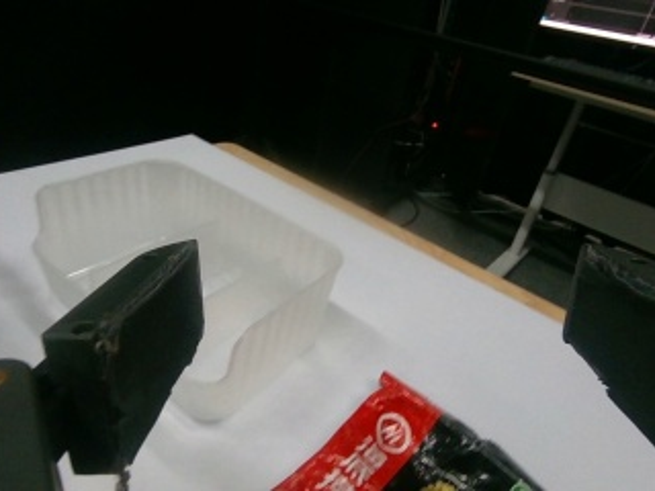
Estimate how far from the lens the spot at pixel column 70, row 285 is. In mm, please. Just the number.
338
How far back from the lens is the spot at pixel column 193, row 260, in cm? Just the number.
8.8
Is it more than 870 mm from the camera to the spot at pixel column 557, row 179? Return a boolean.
True
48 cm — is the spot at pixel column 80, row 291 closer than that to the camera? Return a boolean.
True
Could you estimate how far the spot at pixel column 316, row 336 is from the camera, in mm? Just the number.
385
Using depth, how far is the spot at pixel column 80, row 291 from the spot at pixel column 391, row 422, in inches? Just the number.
9.6
